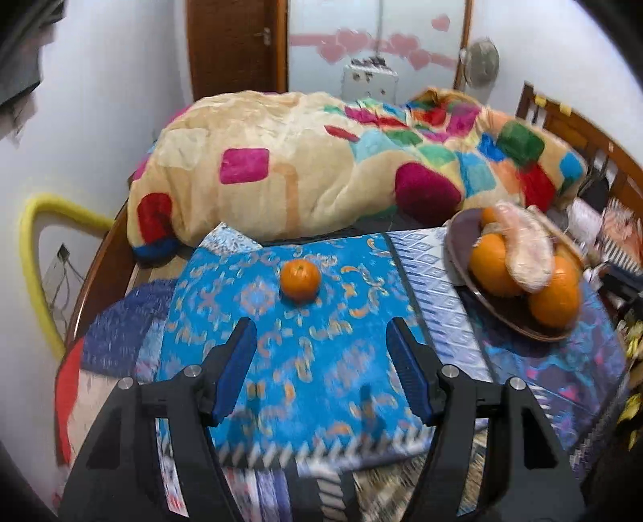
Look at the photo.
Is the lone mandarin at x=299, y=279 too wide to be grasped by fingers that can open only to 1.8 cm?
yes
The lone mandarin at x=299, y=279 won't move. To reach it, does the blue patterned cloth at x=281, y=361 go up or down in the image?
up
